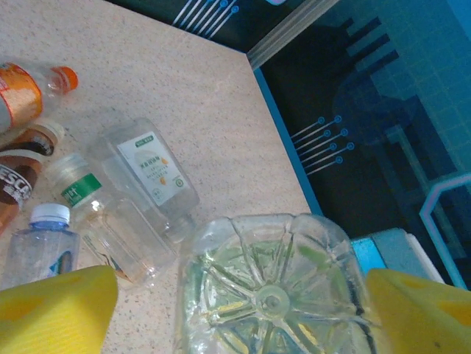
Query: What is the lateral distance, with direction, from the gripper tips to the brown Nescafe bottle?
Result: 202 millimetres left
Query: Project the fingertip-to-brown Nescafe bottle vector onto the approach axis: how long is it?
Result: 171 millimetres
